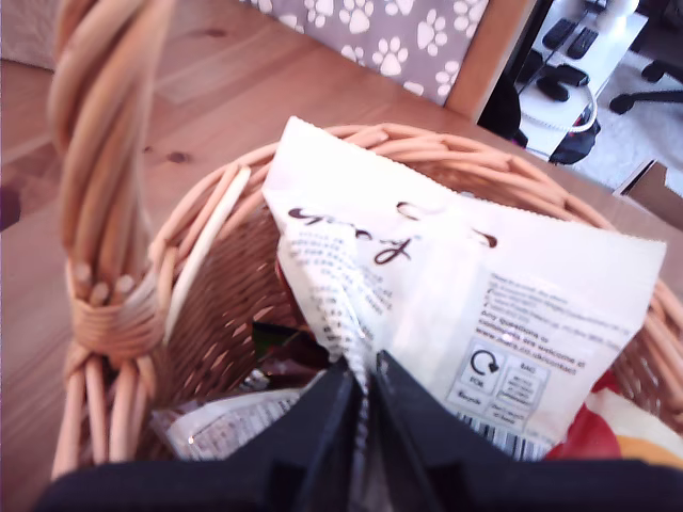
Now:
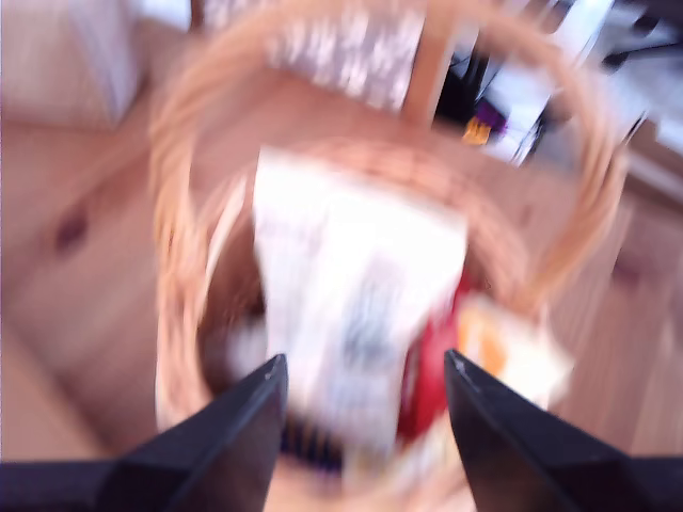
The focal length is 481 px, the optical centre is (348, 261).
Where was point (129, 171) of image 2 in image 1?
hidden
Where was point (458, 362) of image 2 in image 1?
on the gripper
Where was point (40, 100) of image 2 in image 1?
out of view
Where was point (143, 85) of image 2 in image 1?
hidden
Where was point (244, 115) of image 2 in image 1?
[254, 77]
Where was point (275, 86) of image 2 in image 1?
[296, 49]
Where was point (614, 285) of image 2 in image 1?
out of view
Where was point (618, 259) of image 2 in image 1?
out of view
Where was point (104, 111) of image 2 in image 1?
hidden
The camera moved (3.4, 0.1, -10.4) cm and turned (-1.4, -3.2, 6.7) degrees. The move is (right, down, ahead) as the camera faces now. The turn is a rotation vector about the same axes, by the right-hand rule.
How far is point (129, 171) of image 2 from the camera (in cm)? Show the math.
Match in image 1: hidden, so can't triangulate
Depth by eye ≈ 43.1 cm
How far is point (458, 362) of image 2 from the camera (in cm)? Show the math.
Match in image 1: it moves with the camera, so can't triangulate
Depth by eye ≈ 12.1 cm
